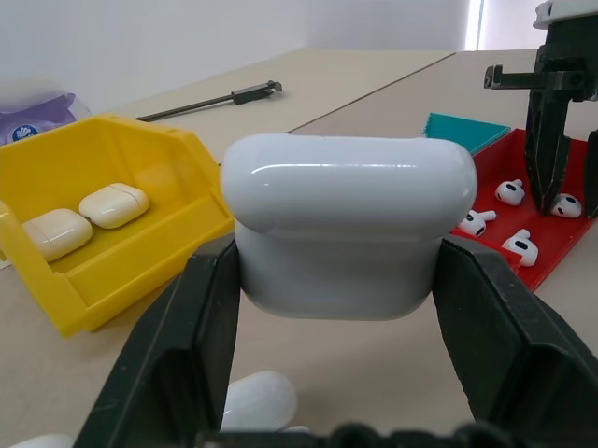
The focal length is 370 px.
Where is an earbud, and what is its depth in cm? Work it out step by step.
Location: (509, 191)
Edges: (507, 181), (512, 205)
Apparent span = √((512 - 507)² + (205 - 181)²) = 25 px
Real span ≈ 1.7 cm
Distance from the camera = focal length × real span / apparent span = 370 × 1.7 / 25 = 25.2 cm
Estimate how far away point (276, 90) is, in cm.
54.9
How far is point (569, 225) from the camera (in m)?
0.217
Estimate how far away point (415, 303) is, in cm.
9.1
